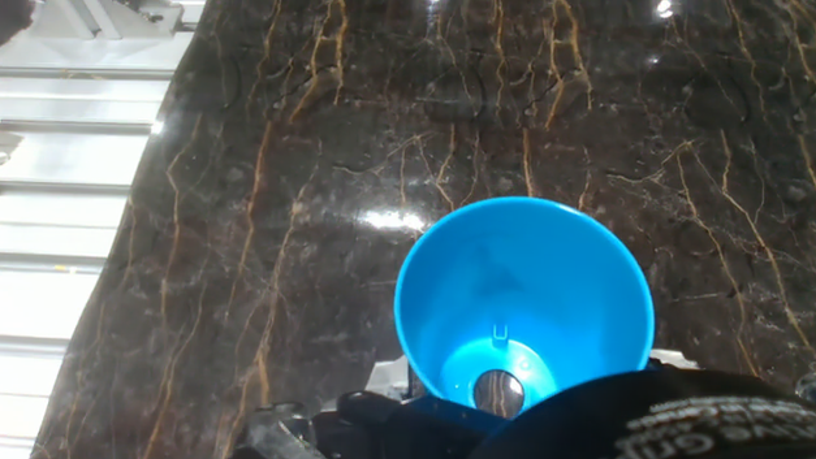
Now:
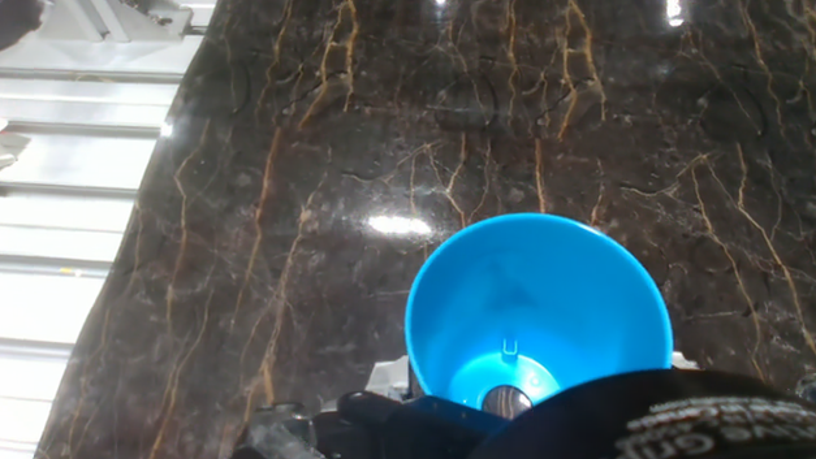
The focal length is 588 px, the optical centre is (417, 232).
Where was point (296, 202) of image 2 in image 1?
[287, 195]
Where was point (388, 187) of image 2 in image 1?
[378, 179]
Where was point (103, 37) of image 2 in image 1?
[94, 34]
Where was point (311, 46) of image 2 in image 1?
[301, 40]
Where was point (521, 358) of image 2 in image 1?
[511, 342]
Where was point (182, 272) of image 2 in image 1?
[176, 266]
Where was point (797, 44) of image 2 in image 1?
[779, 32]
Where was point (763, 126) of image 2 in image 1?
[747, 113]
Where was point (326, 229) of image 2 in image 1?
[317, 221]
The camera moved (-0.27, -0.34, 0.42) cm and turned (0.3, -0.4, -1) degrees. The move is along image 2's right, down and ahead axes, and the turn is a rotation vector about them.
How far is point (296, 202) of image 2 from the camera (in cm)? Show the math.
Match in image 1: (287, 195)
Lens distortion: small
Without the rotation = (287, 195) rotated by (-0.3, 0.4, 1) degrees = (292, 196)
Disparity in y = 196 − 202 = -6 px, too small to triangulate
Depth by eye ≈ 31.0 cm
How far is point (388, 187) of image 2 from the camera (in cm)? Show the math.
Match in image 1: (378, 179)
Lens distortion: small
Without the rotation = (378, 179) rotated by (-0.3, 0.4, 1) degrees = (383, 181)
Disparity in y = 181 − 187 = -6 px, too small to triangulate
Depth by eye ≈ 31.2 cm
